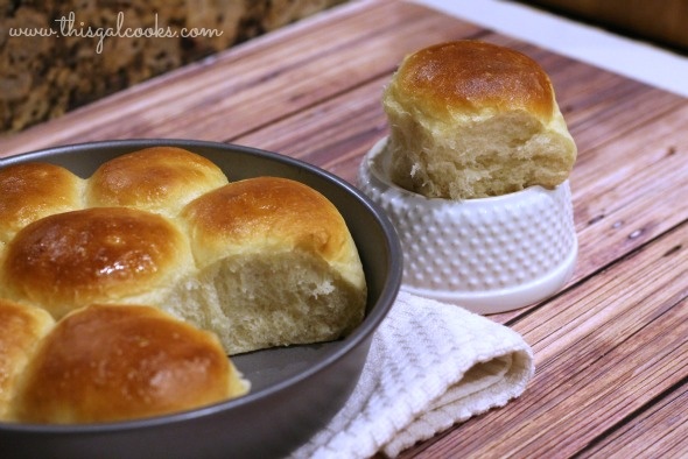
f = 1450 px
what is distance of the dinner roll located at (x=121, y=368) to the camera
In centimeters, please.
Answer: Somewhere near 48.4 cm.
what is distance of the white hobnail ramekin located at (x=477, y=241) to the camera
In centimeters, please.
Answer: Somewhere near 61.0 cm.
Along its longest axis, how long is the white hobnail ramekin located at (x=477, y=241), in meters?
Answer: Best guess, 0.097 m.
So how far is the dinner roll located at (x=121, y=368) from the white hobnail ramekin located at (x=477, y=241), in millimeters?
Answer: Estimated: 186 mm.
